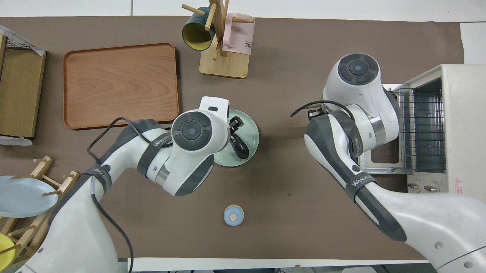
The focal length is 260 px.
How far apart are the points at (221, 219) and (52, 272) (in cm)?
54.4
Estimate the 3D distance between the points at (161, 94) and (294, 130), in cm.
45.4
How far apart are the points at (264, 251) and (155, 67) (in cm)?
69.3
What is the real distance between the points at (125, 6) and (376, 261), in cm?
117.4
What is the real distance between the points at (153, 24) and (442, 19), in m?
0.983
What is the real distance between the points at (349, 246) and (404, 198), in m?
0.510
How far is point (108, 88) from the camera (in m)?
0.857
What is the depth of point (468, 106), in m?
0.658
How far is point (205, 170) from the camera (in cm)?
49.2
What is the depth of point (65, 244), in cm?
34.3
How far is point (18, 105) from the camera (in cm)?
84.5
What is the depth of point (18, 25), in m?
0.884
